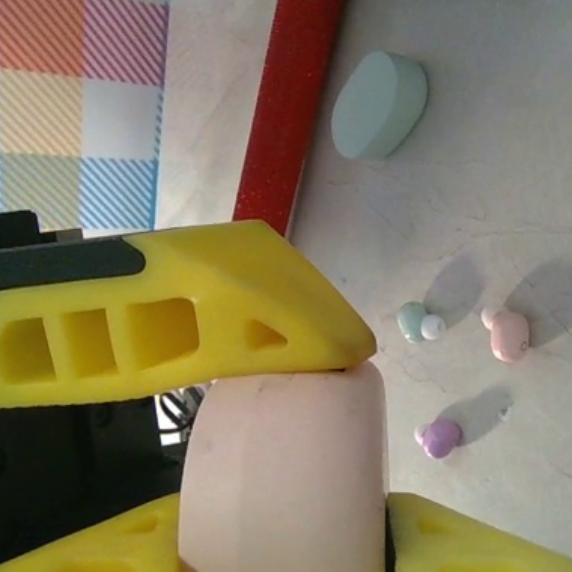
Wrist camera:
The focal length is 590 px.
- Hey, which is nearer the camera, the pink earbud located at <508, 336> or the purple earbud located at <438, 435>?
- The pink earbud is nearer the lens.
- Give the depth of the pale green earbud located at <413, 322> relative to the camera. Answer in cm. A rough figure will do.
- 30 centimetres or so.
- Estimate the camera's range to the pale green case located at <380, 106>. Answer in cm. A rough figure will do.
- Roughly 30 centimetres.
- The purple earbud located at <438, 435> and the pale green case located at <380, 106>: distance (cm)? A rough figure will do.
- Around 17 centimetres.
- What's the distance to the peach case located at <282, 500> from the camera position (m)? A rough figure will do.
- That's 0.07 metres.
